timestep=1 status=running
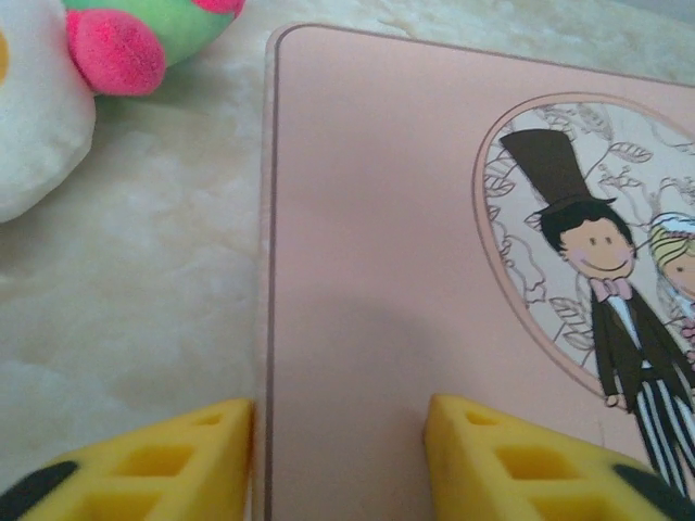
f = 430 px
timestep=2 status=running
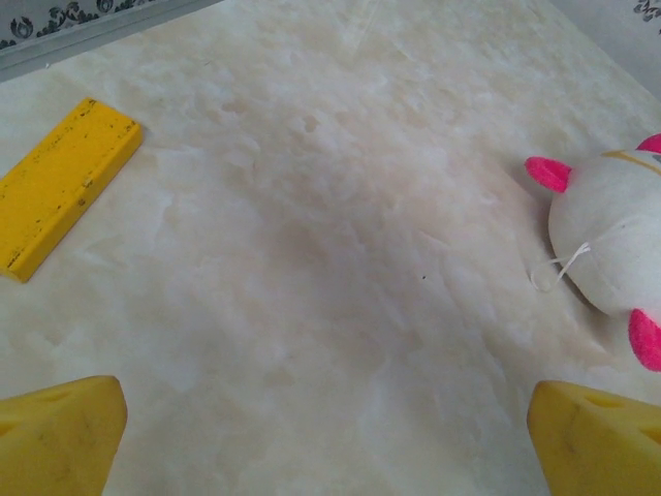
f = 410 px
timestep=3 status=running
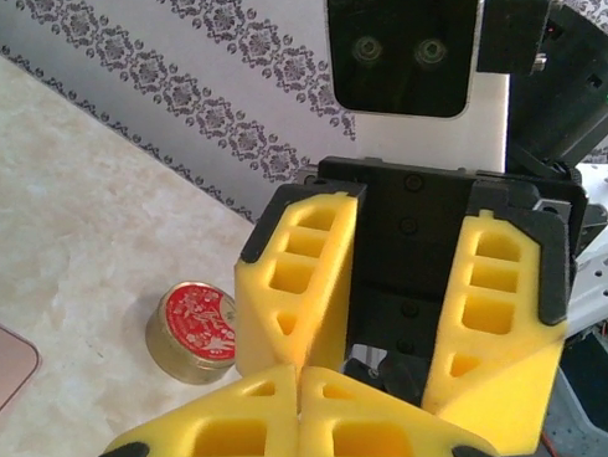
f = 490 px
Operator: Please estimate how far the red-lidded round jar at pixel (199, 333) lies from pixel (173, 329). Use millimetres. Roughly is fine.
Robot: 27 millimeters
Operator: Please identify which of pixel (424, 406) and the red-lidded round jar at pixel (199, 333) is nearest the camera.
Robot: Pixel (424, 406)
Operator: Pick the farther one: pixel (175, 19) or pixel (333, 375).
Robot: Pixel (175, 19)
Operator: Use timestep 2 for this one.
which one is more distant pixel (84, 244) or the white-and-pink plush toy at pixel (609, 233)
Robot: The white-and-pink plush toy at pixel (609, 233)
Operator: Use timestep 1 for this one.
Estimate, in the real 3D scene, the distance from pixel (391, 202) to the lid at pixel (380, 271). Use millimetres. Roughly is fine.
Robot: 21 millimeters
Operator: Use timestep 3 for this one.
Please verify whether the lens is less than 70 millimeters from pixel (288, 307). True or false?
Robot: False
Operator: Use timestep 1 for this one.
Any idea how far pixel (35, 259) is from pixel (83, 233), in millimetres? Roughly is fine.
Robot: 20 millimeters
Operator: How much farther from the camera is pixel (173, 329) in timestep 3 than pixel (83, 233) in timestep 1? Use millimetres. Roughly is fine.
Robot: 270 millimeters
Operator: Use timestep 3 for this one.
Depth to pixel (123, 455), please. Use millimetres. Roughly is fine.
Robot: 62 millimeters
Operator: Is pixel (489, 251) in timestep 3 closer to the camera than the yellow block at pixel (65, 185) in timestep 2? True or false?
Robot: True
